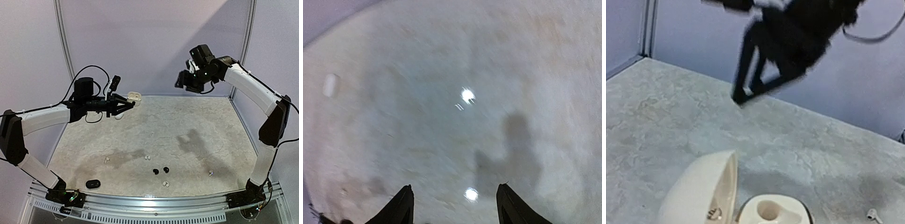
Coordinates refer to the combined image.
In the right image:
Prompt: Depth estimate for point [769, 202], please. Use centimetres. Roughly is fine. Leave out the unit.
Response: 9

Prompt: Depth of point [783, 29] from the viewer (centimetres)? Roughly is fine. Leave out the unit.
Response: 28

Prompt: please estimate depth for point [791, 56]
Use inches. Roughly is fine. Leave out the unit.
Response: 11

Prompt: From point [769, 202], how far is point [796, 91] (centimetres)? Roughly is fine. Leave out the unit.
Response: 75

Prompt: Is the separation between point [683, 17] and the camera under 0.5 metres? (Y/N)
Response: N

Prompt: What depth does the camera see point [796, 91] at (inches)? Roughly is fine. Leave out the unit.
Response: 32

